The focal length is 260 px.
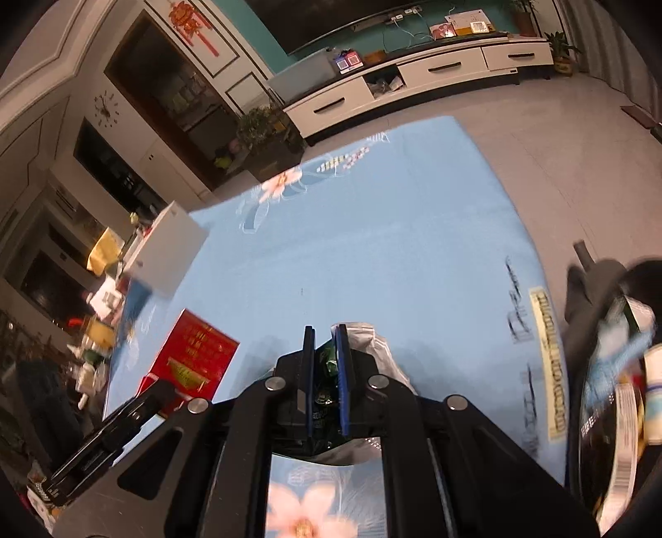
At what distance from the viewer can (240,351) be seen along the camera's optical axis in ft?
0.90

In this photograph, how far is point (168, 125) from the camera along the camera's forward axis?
2097mm

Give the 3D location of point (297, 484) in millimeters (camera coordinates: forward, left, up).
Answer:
(150, 24, -173)

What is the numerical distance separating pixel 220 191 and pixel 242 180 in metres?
0.39

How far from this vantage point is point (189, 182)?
8.244 feet

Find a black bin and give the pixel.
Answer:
(591,331)

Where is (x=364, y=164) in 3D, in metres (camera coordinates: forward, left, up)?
(0.371, -0.058, 0.164)

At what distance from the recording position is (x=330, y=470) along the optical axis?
14.9 centimetres

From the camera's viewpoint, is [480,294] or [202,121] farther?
[202,121]

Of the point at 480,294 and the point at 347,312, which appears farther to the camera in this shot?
the point at 347,312

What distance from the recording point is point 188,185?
100.06 inches

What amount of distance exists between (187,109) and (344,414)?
15.327ft

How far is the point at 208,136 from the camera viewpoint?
276.9 centimetres

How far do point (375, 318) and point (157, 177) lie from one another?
10.777 feet

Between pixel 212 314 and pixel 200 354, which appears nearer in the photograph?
pixel 200 354

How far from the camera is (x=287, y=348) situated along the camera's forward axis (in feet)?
0.79

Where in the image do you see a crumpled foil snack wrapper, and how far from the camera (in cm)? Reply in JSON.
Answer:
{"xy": [372, 344], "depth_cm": 12.4}

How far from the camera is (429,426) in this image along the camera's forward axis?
2.66 inches

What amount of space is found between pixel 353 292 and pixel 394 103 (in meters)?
1.69

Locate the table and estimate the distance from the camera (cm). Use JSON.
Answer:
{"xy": [331, 262], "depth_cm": 28.1}
